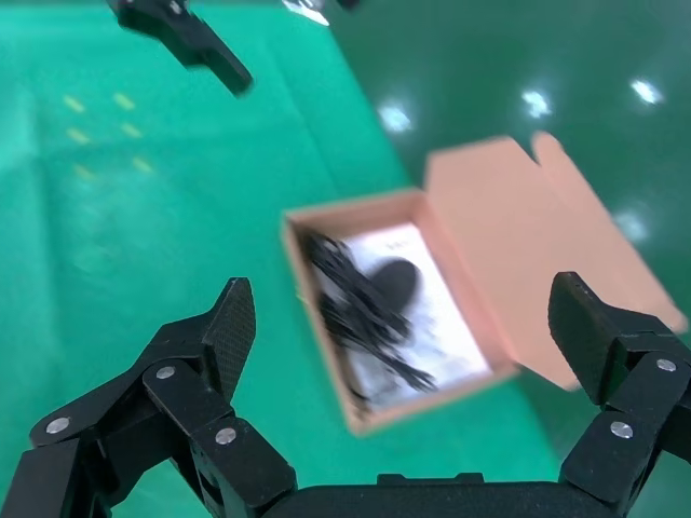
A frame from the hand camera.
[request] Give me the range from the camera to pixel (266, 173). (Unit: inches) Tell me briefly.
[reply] 24.9 inches or so.
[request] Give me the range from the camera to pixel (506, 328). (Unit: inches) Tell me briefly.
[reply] 20.6 inches or so.
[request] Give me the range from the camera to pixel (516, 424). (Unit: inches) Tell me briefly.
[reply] 19.5 inches or so.
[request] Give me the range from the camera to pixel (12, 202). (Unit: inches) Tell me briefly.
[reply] 21.5 inches or so.
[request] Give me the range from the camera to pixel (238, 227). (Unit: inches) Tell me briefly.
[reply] 22.8 inches or so.
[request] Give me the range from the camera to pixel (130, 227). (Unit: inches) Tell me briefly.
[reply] 21.8 inches or so.
